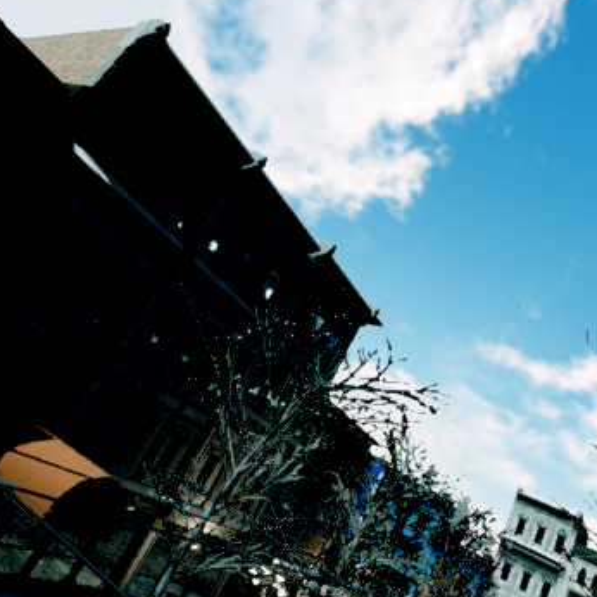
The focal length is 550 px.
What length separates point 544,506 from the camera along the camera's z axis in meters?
45.3

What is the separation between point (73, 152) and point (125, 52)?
308 cm

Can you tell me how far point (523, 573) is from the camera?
44.1 m

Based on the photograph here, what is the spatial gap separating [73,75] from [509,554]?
46700mm

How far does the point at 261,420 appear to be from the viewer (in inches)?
851

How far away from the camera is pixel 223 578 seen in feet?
73.0

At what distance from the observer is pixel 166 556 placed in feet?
65.3

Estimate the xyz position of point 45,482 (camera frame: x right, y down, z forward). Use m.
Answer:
(-5.23, 3.84, 12.32)

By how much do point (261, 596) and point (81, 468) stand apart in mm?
8250

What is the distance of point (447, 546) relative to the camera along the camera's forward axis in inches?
1198

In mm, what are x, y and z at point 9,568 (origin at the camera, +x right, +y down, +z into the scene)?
(-7692, 7269, 16014)

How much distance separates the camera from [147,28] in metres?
14.9

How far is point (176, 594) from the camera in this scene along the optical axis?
789 inches

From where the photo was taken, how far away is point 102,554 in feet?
59.8

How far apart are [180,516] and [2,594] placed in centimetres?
543

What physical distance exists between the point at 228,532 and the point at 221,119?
15.1 metres

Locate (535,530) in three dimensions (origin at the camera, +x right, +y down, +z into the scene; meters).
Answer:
(19.92, 19.22, 44.83)
